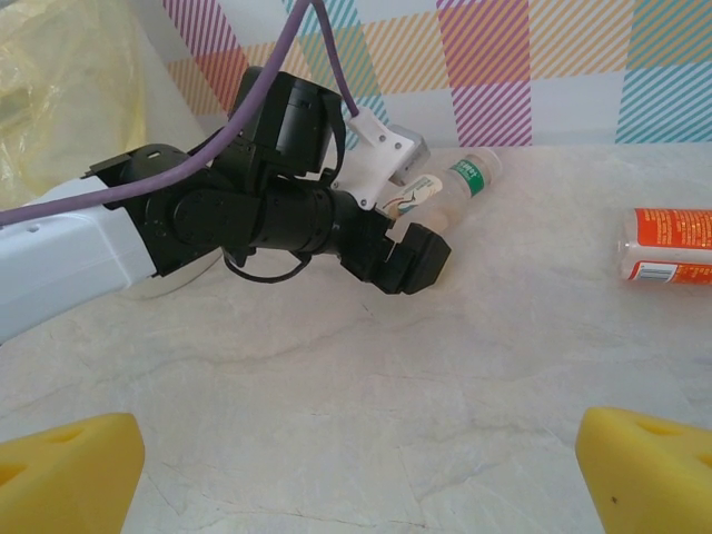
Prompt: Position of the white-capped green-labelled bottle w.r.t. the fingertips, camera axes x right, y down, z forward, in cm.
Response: (8.6, -10.3, 36.4)

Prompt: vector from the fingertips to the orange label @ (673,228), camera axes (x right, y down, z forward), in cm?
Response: (23.7, -6.5, 22.7)

